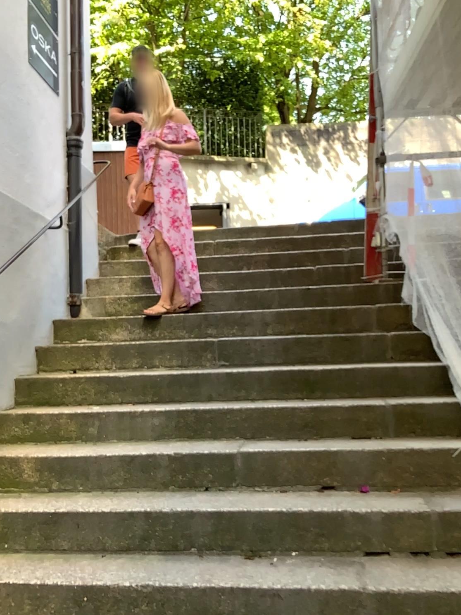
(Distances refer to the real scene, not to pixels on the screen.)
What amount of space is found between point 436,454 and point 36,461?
182cm

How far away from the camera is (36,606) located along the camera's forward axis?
2.35m

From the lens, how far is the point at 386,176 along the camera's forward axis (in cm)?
456

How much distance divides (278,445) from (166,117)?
2490 millimetres

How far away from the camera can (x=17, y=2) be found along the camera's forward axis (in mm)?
4038

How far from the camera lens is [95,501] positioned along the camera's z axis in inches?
111

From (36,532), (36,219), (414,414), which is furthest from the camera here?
(36,219)

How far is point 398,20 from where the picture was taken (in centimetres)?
409

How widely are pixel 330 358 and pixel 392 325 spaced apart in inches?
22.5

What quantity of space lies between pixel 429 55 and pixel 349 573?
247cm

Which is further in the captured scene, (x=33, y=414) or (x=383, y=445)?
(x=33, y=414)

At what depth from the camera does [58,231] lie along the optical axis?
4749 mm

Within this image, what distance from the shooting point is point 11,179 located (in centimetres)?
385

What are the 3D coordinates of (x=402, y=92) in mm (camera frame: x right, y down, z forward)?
(1009, -1266, 3951)

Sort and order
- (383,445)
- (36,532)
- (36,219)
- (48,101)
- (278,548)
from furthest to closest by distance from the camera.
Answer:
(48,101), (36,219), (383,445), (36,532), (278,548)

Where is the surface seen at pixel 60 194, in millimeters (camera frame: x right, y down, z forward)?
(-1225, -815, 4824)

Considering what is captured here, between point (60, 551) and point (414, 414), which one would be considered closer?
point (60, 551)

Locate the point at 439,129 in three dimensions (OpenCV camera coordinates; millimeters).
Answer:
(1012, -862, 3254)

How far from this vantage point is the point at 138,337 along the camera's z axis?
4.26 metres

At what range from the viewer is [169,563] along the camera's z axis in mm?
2455

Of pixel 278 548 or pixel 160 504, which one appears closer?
pixel 278 548

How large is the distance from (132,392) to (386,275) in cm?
209

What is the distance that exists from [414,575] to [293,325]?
203cm
